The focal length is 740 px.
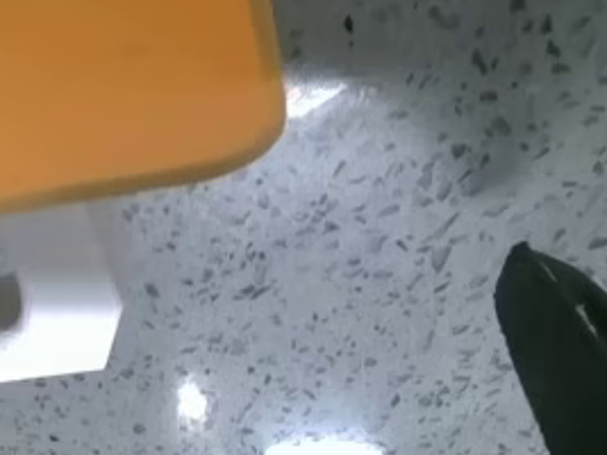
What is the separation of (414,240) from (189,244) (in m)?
0.044

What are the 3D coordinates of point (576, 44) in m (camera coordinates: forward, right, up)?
(0.131, 0.043, 0.029)

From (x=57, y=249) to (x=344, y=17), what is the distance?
0.192ft

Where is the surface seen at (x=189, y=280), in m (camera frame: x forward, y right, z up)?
(0.153, -0.024, -0.011)

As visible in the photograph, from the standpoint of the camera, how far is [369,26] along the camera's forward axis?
0.125 m

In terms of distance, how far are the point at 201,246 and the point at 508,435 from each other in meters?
0.097

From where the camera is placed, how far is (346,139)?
0.137 meters

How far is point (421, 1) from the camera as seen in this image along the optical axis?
0.406ft

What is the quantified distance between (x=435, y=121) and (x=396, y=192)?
0.050 ft

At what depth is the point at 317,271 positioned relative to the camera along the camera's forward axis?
0.154 metres

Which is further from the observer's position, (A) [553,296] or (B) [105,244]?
(B) [105,244]

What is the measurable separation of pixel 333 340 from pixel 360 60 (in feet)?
0.213

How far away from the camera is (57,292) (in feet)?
0.354

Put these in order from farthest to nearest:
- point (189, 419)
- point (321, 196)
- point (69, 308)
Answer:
point (189, 419) > point (321, 196) > point (69, 308)

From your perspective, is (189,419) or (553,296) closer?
(553,296)

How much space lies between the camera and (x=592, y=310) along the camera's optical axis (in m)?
0.106

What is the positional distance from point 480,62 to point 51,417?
12.5 cm

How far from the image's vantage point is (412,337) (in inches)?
6.63

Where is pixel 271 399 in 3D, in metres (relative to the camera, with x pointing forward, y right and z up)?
(0.177, -0.008, -0.041)

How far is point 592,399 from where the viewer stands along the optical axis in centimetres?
10.2

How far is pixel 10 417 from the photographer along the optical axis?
17.3cm

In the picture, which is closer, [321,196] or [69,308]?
[69,308]

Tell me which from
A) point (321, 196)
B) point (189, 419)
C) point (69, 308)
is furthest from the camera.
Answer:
point (189, 419)
